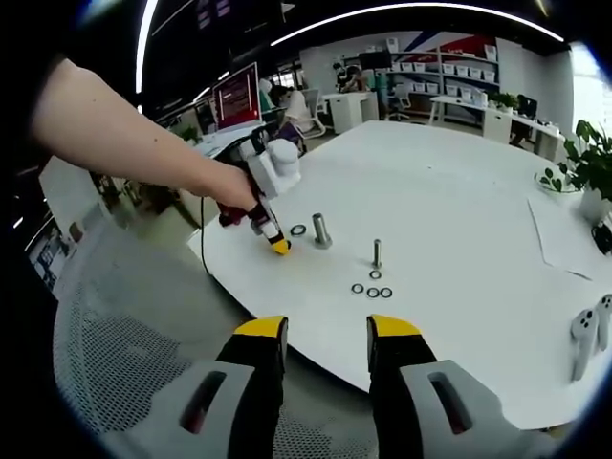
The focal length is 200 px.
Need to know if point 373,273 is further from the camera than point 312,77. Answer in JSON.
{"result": false}
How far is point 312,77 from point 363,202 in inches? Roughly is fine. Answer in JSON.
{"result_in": 205}
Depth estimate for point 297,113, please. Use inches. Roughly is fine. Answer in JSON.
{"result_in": 84}
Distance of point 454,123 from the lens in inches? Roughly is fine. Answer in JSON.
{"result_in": 126}
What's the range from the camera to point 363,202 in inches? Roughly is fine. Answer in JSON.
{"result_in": 18}
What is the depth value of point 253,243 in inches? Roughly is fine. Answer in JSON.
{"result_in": 17}
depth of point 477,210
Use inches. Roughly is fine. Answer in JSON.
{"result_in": 14}
